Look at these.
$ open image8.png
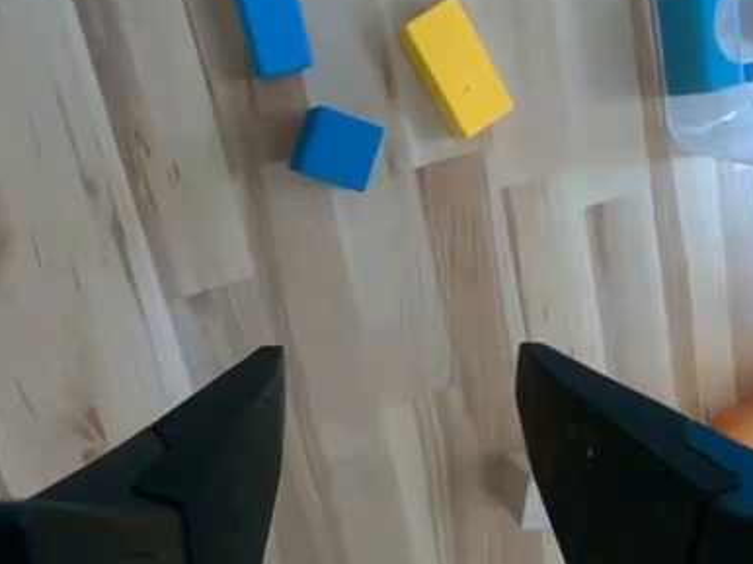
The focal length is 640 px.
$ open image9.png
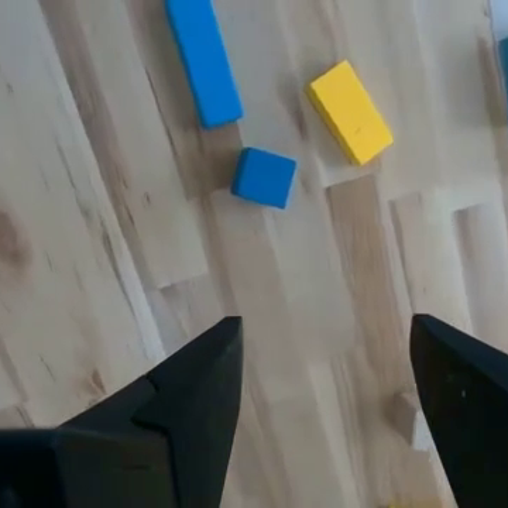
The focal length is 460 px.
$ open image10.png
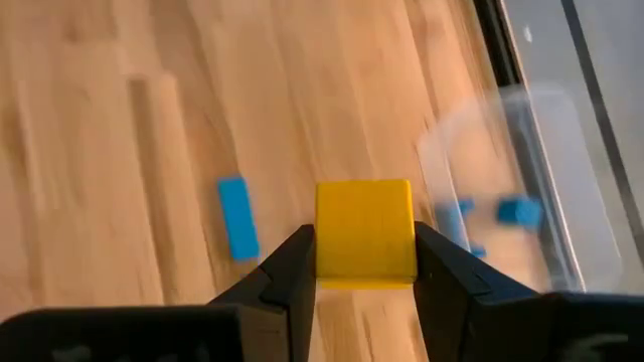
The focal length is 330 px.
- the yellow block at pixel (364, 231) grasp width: 0.029 meters.
